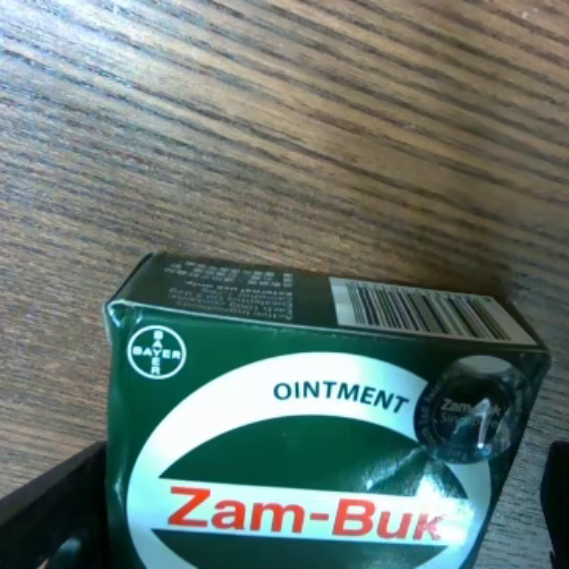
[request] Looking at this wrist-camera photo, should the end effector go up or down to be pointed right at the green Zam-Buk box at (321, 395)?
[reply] Up
